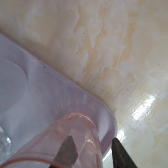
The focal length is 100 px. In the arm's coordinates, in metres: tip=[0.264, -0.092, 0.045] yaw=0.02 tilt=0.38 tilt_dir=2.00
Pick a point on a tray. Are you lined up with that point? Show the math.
Tray: at (47, 87)
Spot straight below the gripper: (95, 125)
Gap right in the image ≈ -0.060 m
Gap up in the image ≈ 0.043 m
Image right, in the arm's axes = (cos(yaw), sin(yaw)) = (cos(0.02), sin(0.02)) = (1.000, 0.020)
Image up, in the arm's axes = (-sin(yaw), cos(yaw)) = (-0.020, 1.000)
Move = gap right × image right + gap up × image up = -0.060 × (1.000, 0.020) + 0.043 × (-0.020, 1.000) = (-0.061, 0.042) m
Goal = tip + move = (0.264, -0.092) + (-0.061, 0.042) = (0.203, -0.050) m
Length of the move = √((-0.061)² + 0.042²) = 0.074 m
Lined up (within 0.02 m)? 0.074 ≥ 0.02, so no
